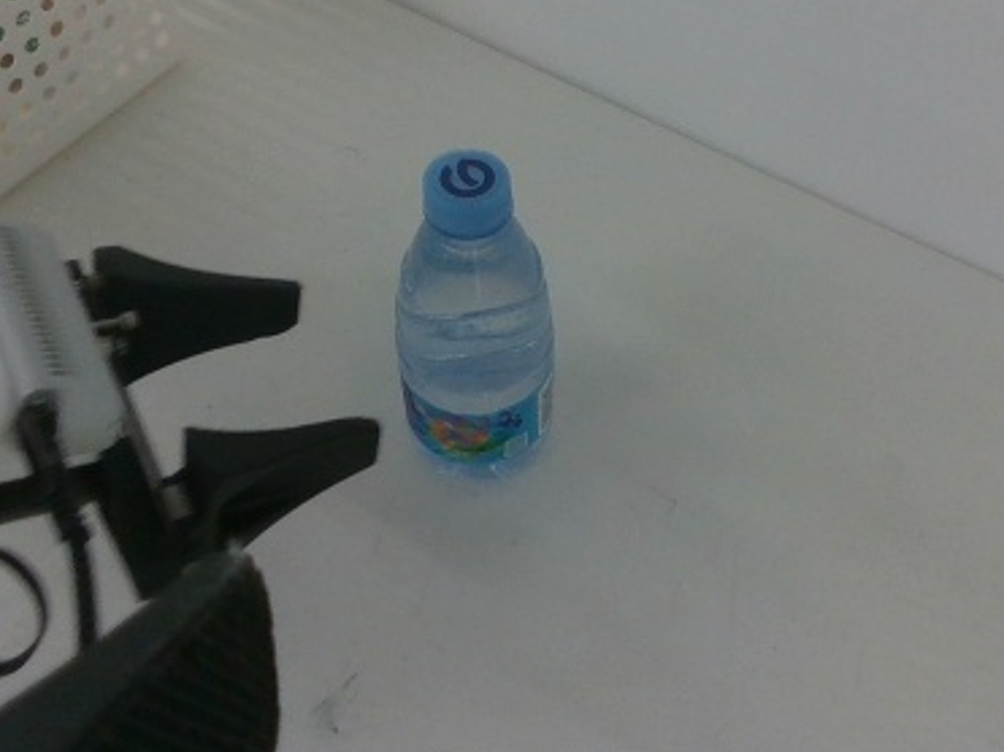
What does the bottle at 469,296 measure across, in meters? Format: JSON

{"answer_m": 0.059}

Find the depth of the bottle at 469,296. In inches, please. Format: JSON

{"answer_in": 18.1}

